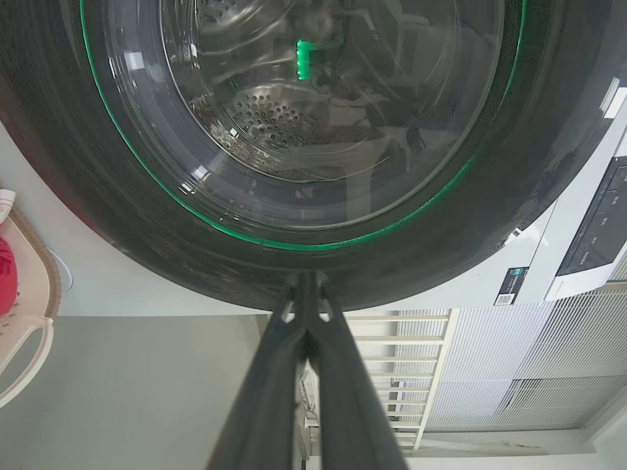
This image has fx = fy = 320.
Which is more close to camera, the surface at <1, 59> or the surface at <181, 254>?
I'd say the surface at <1, 59>.

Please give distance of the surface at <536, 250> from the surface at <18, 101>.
~0.507 m

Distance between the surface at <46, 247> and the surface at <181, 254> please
Roughly 0.181 m in a straight line.

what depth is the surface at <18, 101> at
0.228 m, roughly.

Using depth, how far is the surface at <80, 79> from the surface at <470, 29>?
Straight line: 0.300 m.

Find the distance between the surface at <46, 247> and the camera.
Around 0.358 m.

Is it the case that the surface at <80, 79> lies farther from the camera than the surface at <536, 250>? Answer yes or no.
No

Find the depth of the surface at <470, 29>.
Looks like 0.232 m.

